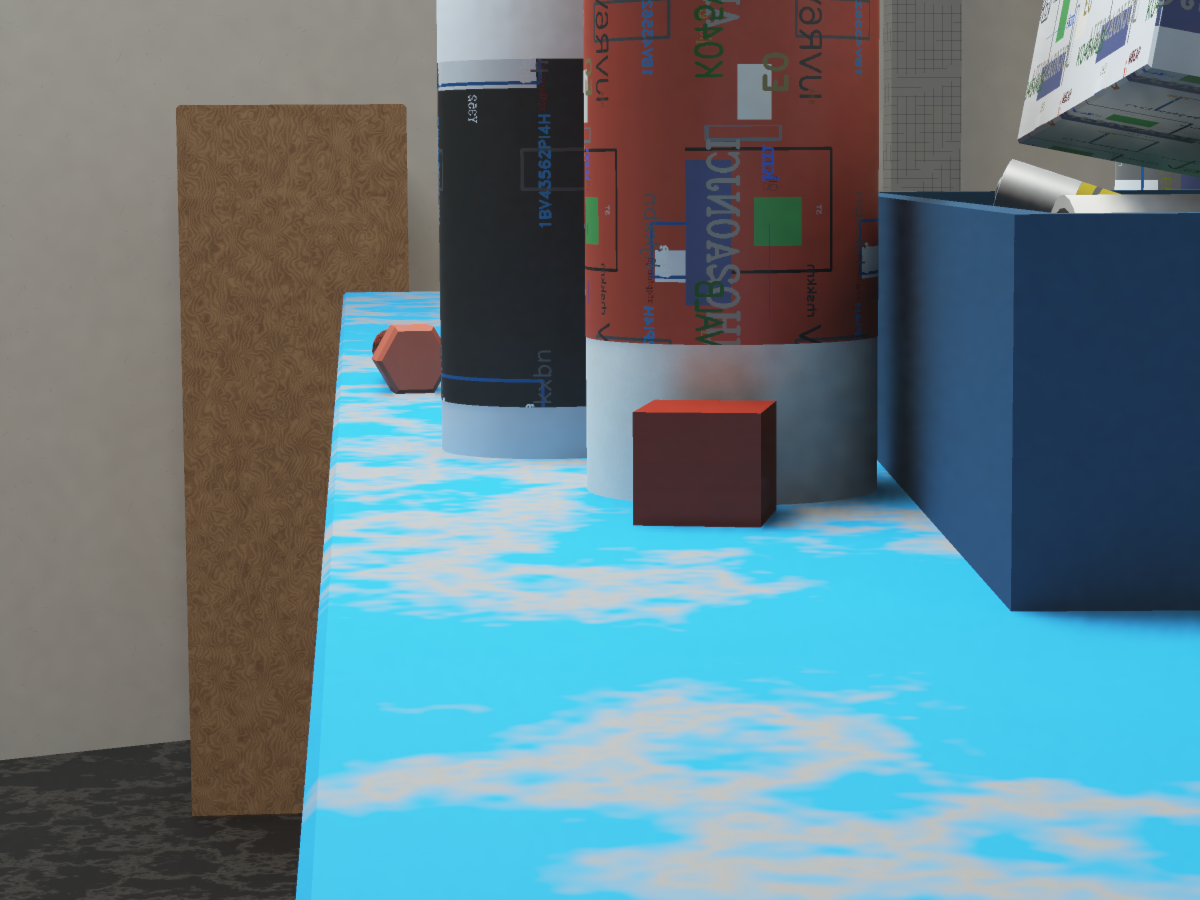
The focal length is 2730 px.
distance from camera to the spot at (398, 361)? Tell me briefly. Looks like 101.2 centimetres.
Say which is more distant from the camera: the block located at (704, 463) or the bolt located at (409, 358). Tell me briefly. It would be the bolt.
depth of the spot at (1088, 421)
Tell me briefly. The depth is 51.4 centimetres.
